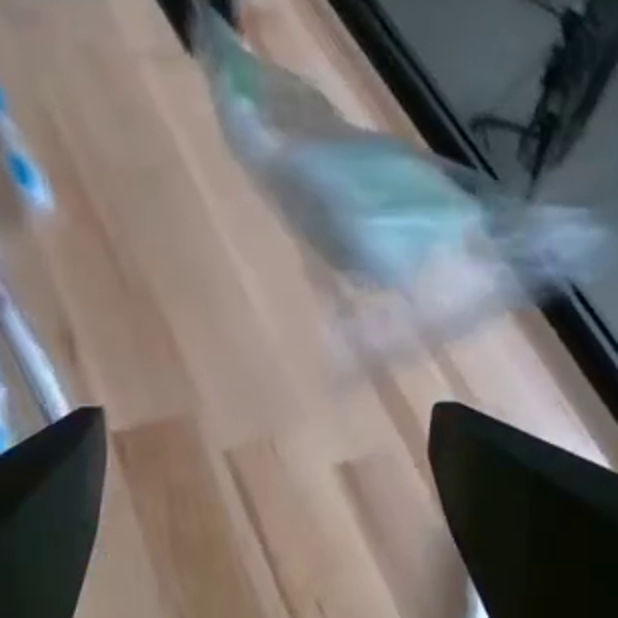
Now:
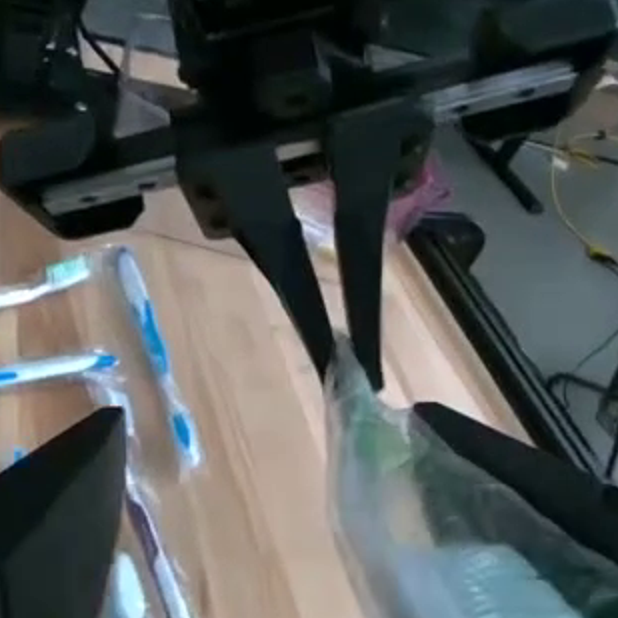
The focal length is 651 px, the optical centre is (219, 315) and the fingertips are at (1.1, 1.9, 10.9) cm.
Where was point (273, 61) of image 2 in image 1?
out of view
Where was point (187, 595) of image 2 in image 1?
[44, 342]
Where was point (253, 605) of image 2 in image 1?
[127, 345]
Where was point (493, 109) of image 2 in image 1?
out of view
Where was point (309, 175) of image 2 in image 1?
out of view
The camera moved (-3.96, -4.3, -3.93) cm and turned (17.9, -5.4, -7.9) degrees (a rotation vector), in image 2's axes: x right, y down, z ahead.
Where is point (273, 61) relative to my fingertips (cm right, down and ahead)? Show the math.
Same point in image 1: out of view, so can't triangulate
Depth by eye ≈ 18.7 cm
Right of the camera = (x − centre x) × depth / focal length = (273 − 219) × 18.7 / 651 = 1.6 cm
Down from the camera = (y − centre y) × depth / focal length = (61 − 315) × 18.7 / 651 = -7.3 cm
Offset = (right, down, depth) − fingertips = (1.6, -7.3, 18.7) − (1.1, 1.9, 10.9) = (0.5, -9.2, 7.8) cm
If I closed now, would that point be between the fingertips? no
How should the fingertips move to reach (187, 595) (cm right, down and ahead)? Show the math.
Same point in image 1: (44, 342)
Lens distortion: small
With the camera's turn undone = (44, 342) rotated by (-17.9, 5.4, 7.9) degrees = (84, 530)
Shift in x = 84 − 187 = -103 px
Pixels from centre = 84 − 219 = -135 px
Depth = (focal length × move right − pixels from centre × move ahead) / shift = (651 × (-3.96) − (-135) × (-3.93)) / (-103) = (-2577.96 − 530.55) / (-103) = -3108.51 / (-103) = 30.2 cm
Right of the camera = (x − centre x) × depth / focal length = (187 − 219) × 30.2 / 651 = -1.5 cm
Down from the camera = (y − centre y) × depth / focal length = (595 − 315) × 30.2 / 651 = 13.0 cm
Offset = (right, down, depth) − fingertips = (-1.5, 13.0, 30.2) − (1.1, 1.9, 10.9) = (-2.6, 11.1, 19.3) cm
If I closed now, would that point be between the fingertips? no
